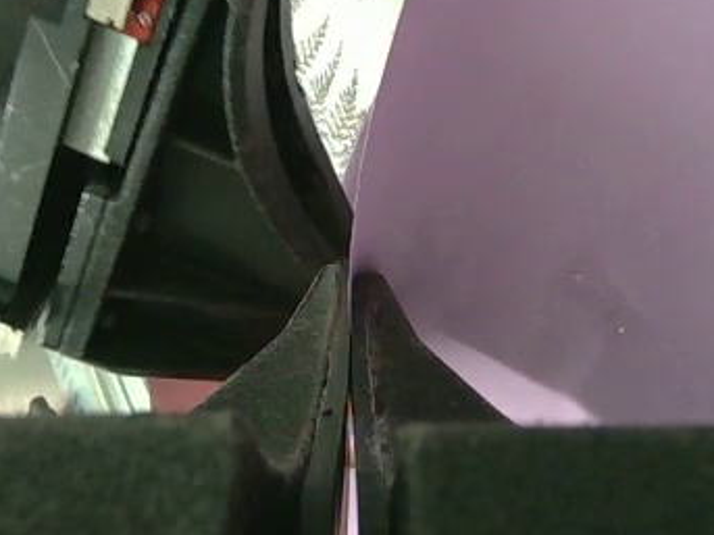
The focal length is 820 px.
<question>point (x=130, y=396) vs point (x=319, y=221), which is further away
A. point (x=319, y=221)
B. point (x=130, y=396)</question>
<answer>B.</answer>
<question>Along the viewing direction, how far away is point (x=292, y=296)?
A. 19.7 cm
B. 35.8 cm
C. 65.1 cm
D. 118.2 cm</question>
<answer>A.</answer>
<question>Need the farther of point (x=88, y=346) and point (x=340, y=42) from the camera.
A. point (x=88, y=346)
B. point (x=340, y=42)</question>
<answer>B.</answer>
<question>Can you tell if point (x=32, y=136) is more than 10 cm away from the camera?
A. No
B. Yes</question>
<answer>B.</answer>
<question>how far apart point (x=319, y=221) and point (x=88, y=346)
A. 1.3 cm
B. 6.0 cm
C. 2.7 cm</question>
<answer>B.</answer>
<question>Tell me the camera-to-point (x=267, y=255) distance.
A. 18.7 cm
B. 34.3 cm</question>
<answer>A.</answer>
